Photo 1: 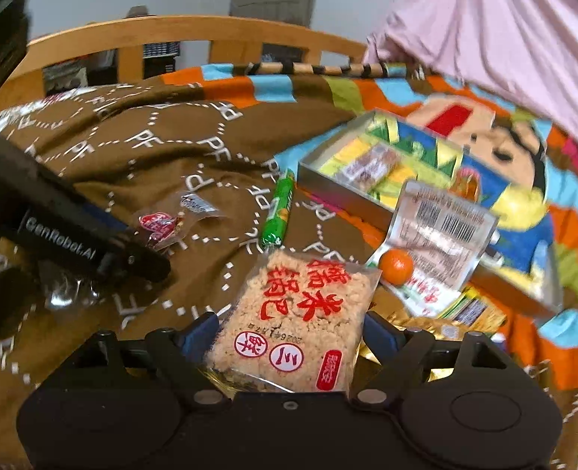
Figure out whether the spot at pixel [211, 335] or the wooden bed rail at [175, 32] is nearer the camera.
The spot at pixel [211, 335] is closer to the camera.

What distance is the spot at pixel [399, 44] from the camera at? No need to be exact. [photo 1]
615 mm.

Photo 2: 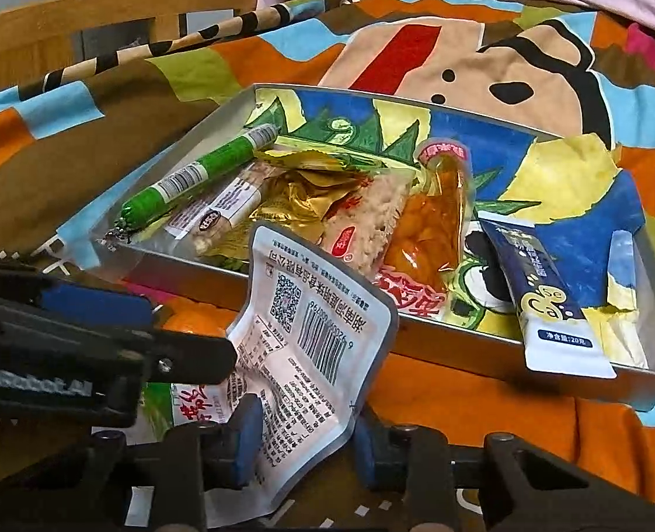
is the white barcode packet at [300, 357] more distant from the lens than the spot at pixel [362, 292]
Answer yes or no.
yes

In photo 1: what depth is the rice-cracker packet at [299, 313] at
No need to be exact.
That's 129 mm.

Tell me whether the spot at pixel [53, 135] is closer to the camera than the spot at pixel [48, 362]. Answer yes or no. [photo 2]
no

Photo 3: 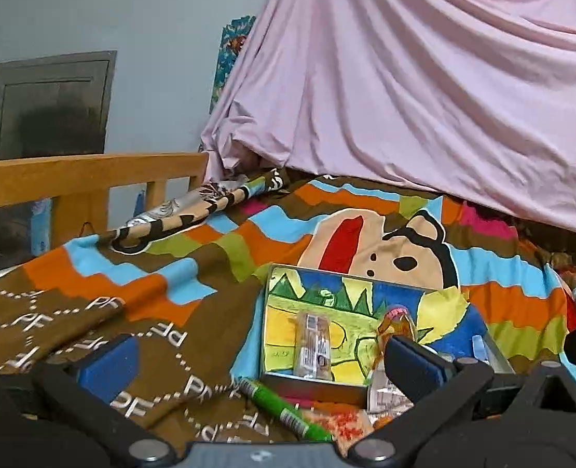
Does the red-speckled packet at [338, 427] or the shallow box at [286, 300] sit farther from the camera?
The shallow box is more distant.

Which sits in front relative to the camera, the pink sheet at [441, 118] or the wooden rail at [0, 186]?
Should be the wooden rail.

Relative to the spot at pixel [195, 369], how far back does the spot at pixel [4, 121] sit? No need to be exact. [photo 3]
Looks like 1206 mm.

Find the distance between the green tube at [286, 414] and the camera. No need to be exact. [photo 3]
It's about 323 mm away.

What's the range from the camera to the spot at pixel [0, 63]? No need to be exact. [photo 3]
Roughly 1487 mm.

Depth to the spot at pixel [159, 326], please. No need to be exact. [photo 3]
The spot at pixel [159, 326] sits about 343 mm away.

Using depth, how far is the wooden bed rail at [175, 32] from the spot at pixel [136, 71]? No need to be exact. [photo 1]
It comes to 100 mm.

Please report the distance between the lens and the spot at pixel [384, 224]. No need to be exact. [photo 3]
735 mm.

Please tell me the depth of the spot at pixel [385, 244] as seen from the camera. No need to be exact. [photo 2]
It's 225 mm away.

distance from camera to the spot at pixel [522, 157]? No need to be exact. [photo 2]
349 mm or so.

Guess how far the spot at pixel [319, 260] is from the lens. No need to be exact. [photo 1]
Roughly 156 mm from the viewpoint.

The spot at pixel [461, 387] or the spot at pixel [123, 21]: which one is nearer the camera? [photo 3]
The closer one is the spot at pixel [461, 387].

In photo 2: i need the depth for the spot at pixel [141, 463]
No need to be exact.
76 mm from the camera.

